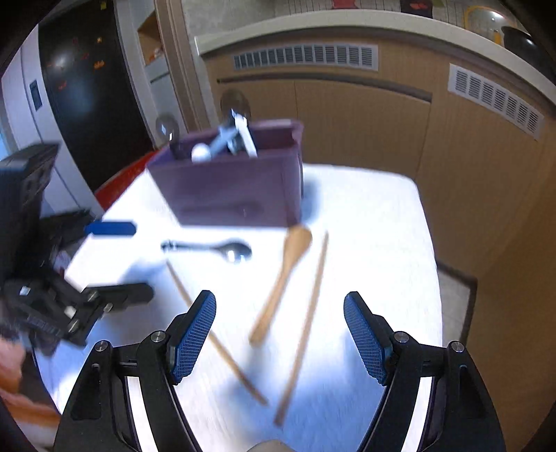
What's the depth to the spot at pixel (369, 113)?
approx. 0.511 m
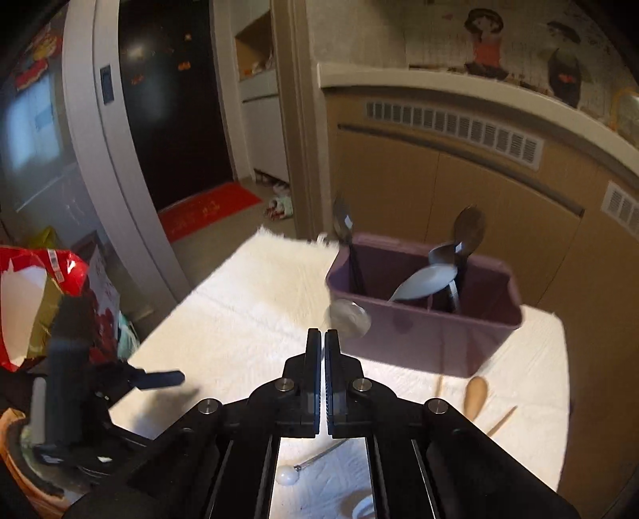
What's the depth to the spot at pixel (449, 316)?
approx. 0.173 m
